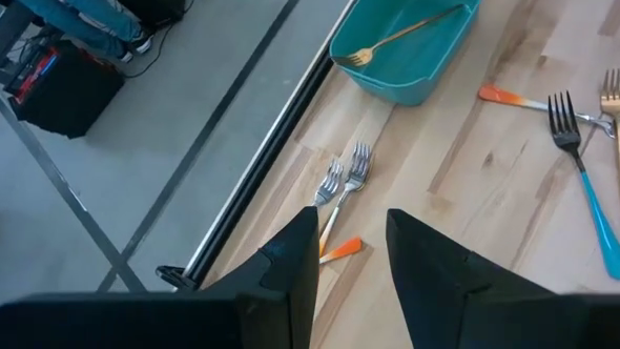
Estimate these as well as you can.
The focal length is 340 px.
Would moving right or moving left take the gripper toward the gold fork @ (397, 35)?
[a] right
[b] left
a
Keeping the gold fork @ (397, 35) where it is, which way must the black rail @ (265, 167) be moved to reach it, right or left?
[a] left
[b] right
b
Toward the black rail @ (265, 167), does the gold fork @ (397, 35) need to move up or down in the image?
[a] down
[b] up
a
